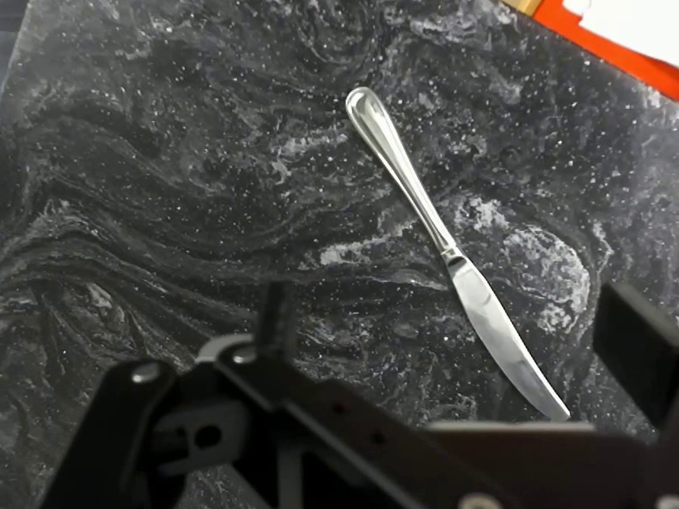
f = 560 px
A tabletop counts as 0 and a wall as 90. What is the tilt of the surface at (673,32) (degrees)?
11
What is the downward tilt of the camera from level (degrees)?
70
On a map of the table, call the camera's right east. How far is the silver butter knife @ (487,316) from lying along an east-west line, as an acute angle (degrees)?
57
